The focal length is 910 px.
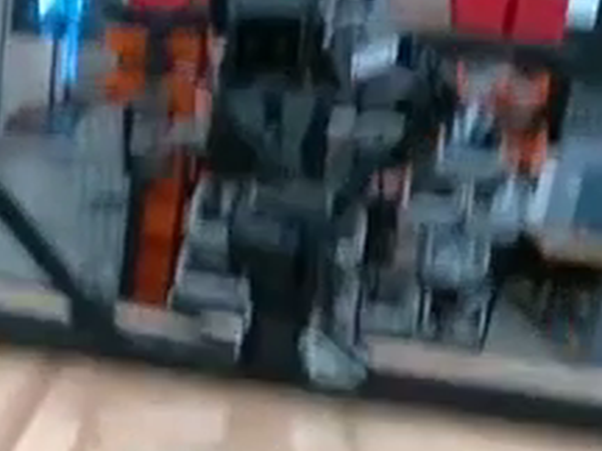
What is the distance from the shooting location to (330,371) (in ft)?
2.573

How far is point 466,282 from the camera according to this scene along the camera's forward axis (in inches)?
91.38

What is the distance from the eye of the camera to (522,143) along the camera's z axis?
2311mm

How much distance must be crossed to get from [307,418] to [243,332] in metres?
0.110

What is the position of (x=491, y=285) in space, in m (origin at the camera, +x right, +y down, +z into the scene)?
(0.444, 0.152, 2.337)

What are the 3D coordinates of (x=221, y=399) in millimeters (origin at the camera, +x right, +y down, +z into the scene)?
(-65, 142, 738)

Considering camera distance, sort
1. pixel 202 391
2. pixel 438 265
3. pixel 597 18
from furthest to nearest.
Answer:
pixel 597 18 > pixel 438 265 > pixel 202 391

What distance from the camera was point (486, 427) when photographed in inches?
31.09

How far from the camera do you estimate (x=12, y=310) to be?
79.6 cm

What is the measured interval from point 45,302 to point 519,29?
1694 millimetres

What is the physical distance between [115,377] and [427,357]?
31.3cm

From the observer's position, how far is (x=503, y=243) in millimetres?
2325

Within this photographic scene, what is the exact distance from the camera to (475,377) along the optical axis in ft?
2.801

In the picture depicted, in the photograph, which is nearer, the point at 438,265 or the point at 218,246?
the point at 218,246

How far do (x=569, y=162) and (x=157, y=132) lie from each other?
1891 mm

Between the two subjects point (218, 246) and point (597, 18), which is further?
point (597, 18)

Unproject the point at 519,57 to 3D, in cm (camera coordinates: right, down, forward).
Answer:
(47.9, -37.5, 228.0)

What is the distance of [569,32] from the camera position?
90.01 inches

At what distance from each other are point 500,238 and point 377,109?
1.757 metres

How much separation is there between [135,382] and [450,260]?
5.392ft

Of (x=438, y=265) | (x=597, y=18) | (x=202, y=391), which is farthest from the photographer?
(x=597, y=18)

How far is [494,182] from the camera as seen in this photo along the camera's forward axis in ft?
7.596
